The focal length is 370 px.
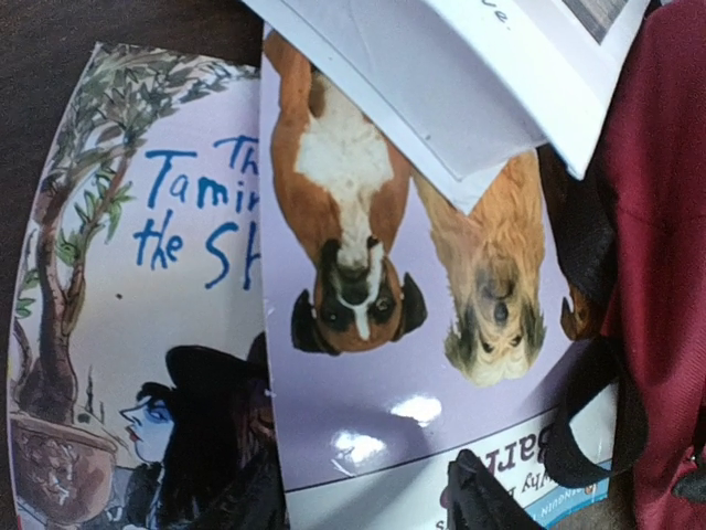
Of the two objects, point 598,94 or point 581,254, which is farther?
point 581,254

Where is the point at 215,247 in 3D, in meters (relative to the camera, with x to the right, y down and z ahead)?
(-0.038, -0.007, 0.092)

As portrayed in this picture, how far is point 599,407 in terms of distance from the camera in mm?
121

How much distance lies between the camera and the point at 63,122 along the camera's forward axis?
0.080m

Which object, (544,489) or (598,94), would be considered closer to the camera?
(598,94)

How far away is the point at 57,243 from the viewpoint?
0.079m

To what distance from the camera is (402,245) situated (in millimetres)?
103

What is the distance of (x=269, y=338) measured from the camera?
90 millimetres

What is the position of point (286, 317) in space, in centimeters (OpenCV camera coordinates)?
(-1.9, 1.0, 9.2)

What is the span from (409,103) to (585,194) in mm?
74

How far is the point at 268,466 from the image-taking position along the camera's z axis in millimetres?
84

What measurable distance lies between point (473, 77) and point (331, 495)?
113 mm

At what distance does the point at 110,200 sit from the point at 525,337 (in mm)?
136

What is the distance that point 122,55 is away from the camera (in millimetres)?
85

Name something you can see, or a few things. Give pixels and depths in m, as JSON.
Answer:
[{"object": "dog-cover book", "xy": [364, 277], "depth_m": 0.100}, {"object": "white book", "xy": [474, 77], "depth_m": 0.073}]

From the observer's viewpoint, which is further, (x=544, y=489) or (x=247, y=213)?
(x=544, y=489)

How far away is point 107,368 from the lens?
0.082 m

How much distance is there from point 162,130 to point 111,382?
2.78 inches
